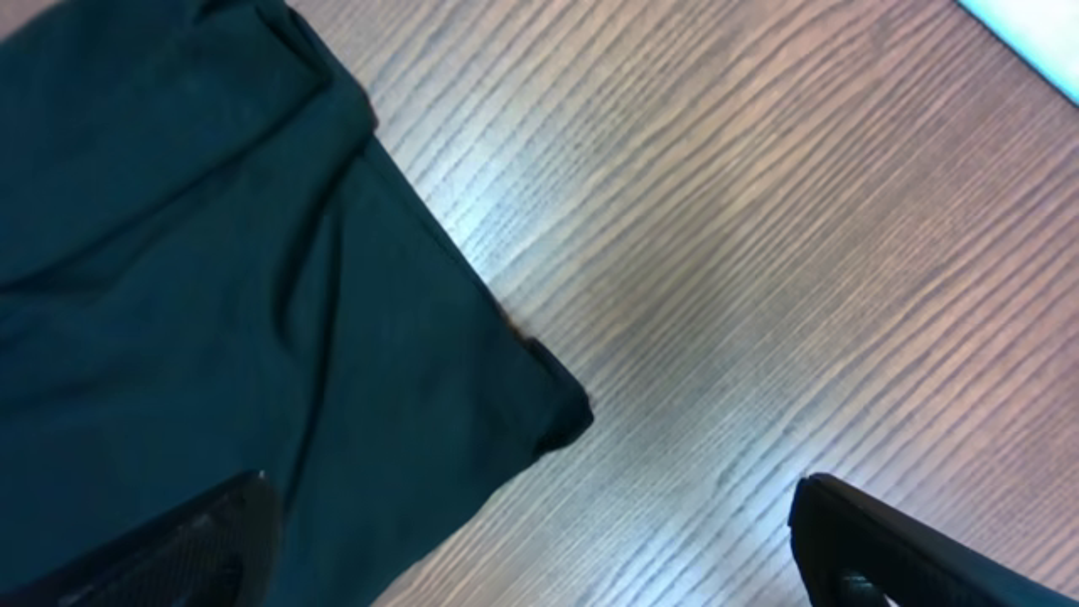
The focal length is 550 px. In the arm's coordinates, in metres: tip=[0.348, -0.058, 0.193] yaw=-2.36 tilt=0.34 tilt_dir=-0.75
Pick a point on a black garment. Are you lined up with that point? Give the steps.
Black garment: pixel (253, 327)
Spot straight below the gripper: (541, 333)
Error right in the image: about -0.159 m
Error up in the image: about 0.002 m
Image right, in the arm's axes = (cos(yaw), sin(yaw)) = (cos(-2.36), sin(-2.36)) = (-0.710, -0.704)
Image up, in the arm's axes = (-sin(yaw), cos(yaw)) = (0.704, -0.710)
Move = error right * image right + error up * image up = -0.159 * (-0.710, -0.704) + 0.002 * (0.704, -0.710) = (0.114, 0.111) m
Goal = tip + move = (0.348, -0.058) + (0.114, 0.111) = (0.462, 0.053) m
Distance to move = sqrt(0.114^2 + 0.111^2) = 0.159 m
Lined up (within 0.02 m)? 0.159 >= 0.02, so no
